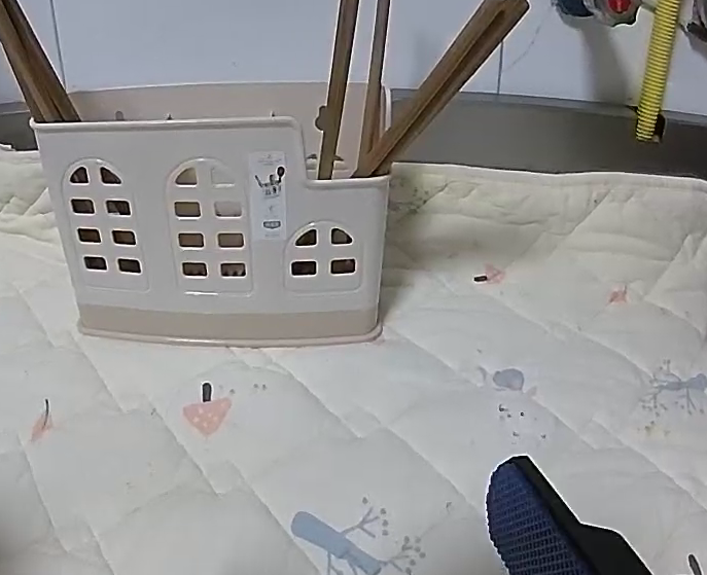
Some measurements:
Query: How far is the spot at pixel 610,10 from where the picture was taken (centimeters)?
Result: 34.6cm
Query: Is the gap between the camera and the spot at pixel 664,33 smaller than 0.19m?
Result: no
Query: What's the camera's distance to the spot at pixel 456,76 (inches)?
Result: 10.7in
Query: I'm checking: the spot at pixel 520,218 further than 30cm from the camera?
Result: yes
